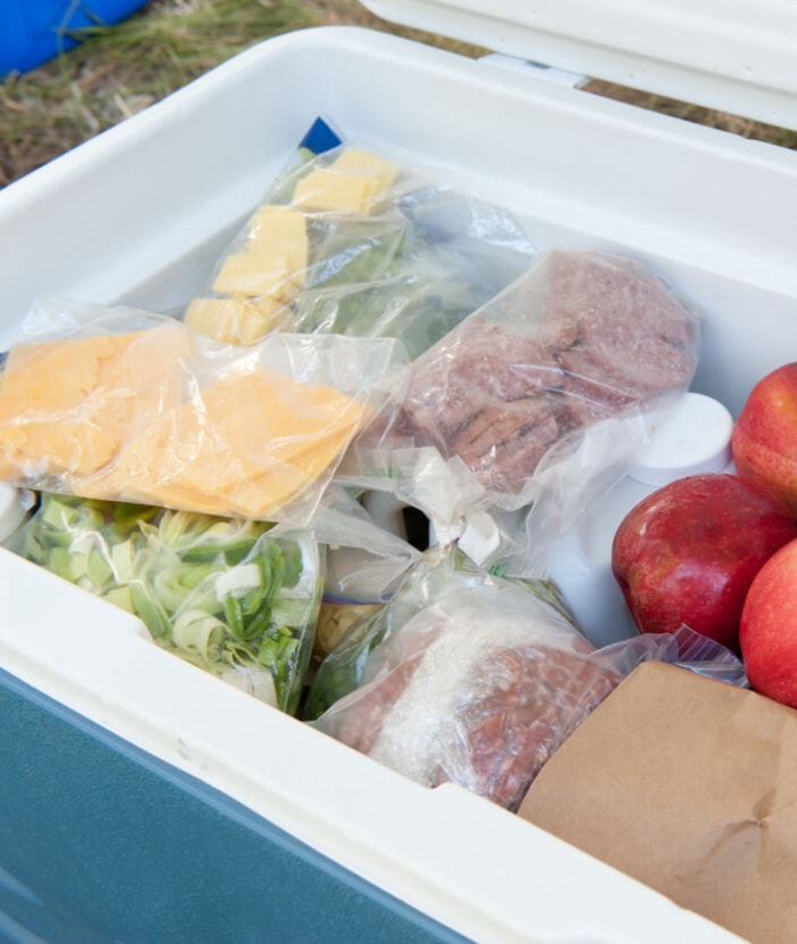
The estimated distance from the white plastic container located at x=599, y=525 to the bag of chopped green onion located at x=194, y=584 is 20.1 cm.
The range from the camera to the plastic zip-top bag located at x=362, y=252 is 88.1 cm.
Along the camera's viewing axis, the bag of chopped green onion located at x=194, y=584 is 74.3 cm out.
